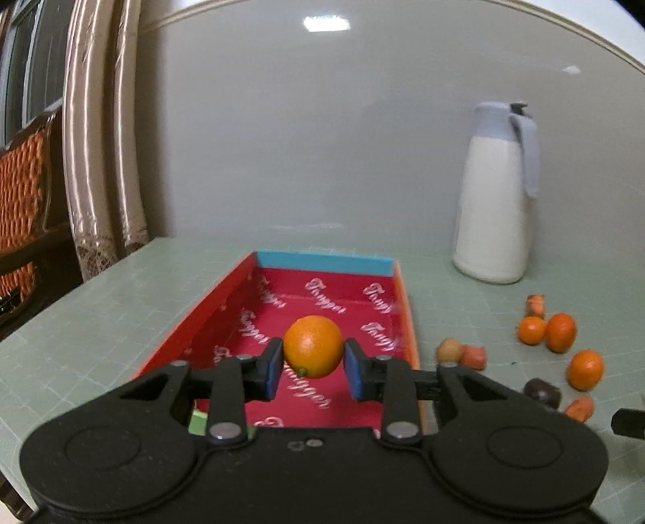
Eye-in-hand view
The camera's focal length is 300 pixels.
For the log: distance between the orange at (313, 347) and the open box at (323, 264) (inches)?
8.3 in.
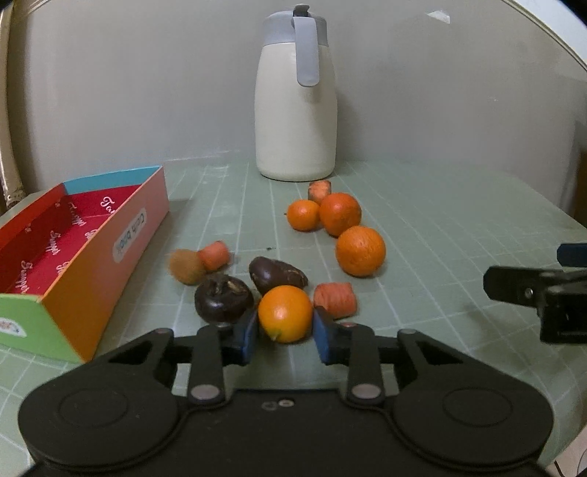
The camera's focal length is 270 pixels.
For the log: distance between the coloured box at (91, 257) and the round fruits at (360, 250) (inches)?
7.3 in.
